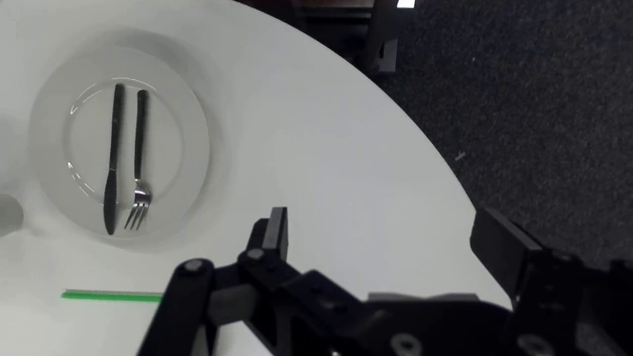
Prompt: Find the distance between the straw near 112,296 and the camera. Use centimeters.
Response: 50.3 centimeters

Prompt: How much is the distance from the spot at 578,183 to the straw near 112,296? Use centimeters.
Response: 132.6 centimeters

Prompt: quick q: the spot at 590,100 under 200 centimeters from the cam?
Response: yes

